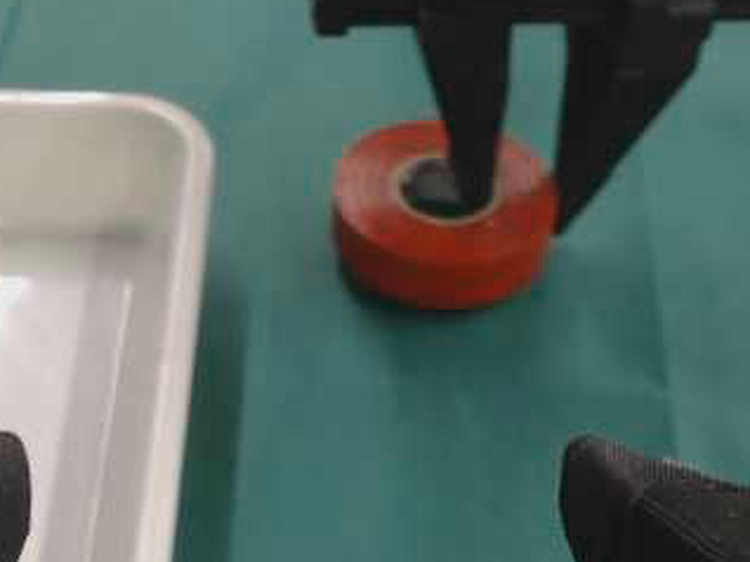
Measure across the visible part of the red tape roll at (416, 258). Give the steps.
Physical span ~ 7.3 cm
Opposite edges: (337, 193), (551, 242)
Apparent span = sqrt((551 - 337)**2 + (242 - 193)**2) = 220 px
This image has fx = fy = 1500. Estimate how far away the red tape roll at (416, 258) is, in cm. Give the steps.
Distance from the camera = focal length * physical span / apparent span = 1500 * 7.3 / 220 = 49.8 cm
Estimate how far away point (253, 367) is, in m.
0.480
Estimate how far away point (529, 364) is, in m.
0.481
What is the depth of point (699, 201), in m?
0.533
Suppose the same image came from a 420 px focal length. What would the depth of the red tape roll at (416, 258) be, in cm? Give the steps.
Distance from the camera = focal length * physical span / apparent span = 420 * 7.3 / 220 = 13.9 cm
